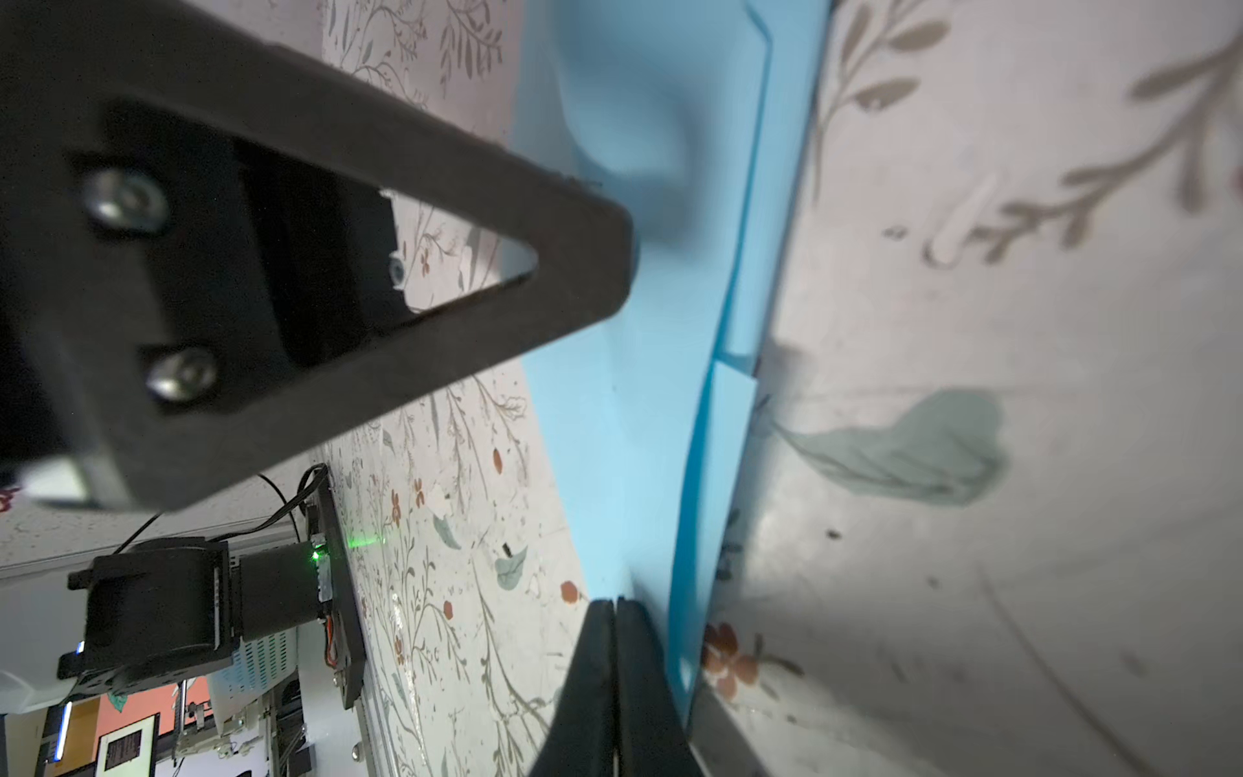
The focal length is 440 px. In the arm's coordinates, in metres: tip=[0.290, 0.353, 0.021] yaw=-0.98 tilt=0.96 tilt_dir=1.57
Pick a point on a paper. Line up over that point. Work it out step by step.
Paper: pixel (645, 402)
Where the gripper would land: (634, 616)
Gap right in the image ≈ 0.008 m
Gap up in the image ≈ 0.045 m
Image right, in the arm's axes = (cos(yaw), sin(yaw)) = (cos(-0.98), sin(-0.98)) = (0.557, -0.830)
Image up, in the arm's axes = (-sin(yaw), cos(yaw)) = (0.830, 0.557)
Move = gap right × image right + gap up × image up = 0.008 × (0.557, -0.830) + 0.045 × (0.830, 0.557) = (0.042, 0.018) m
Target = tip + move = (0.290, 0.353) + (0.042, 0.018) = (0.332, 0.371) m
Distance to move = √(0.042² + 0.018²) = 0.046 m
Lined up before the move (within 0.02 m)? 0.046 ≥ 0.02, so no
